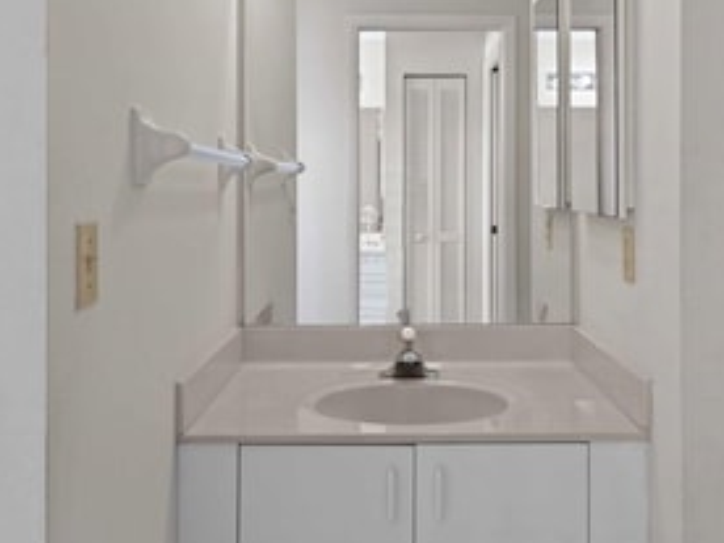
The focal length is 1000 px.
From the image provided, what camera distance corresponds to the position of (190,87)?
209cm

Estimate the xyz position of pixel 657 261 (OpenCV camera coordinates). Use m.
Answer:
(0.56, -0.02, 1.87)

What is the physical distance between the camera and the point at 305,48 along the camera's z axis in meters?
2.65

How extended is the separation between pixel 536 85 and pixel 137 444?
1.45m

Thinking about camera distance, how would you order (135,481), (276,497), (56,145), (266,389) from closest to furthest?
(56,145), (135,481), (276,497), (266,389)

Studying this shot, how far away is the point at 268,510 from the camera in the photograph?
2.00 metres

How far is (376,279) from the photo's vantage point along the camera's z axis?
269 centimetres

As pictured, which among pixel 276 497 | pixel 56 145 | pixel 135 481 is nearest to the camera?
pixel 56 145

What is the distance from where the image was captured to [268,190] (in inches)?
105

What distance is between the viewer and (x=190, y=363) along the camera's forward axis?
2104mm

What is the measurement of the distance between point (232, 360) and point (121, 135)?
1.07 metres

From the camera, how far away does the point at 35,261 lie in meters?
1.24

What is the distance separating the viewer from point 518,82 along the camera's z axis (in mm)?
2628

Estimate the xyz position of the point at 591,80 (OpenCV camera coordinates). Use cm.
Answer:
(52, -44, 221)

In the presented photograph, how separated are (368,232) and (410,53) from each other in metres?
0.49

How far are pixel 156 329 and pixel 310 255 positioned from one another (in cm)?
92

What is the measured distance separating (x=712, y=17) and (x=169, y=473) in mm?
1290

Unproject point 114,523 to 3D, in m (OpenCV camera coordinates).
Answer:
(-0.37, 0.38, 1.57)

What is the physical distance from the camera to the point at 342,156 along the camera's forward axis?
2.68m

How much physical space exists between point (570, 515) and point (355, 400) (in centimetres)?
62

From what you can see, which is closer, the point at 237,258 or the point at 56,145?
the point at 56,145

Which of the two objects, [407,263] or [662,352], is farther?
[407,263]

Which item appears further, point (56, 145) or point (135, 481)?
point (135, 481)
